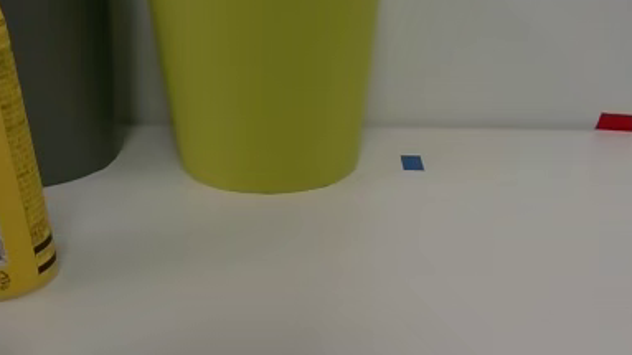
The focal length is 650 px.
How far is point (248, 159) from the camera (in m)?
0.512
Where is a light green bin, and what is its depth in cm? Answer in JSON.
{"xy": [263, 14], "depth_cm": 44.8}
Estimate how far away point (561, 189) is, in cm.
56.3
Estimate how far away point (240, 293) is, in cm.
39.8
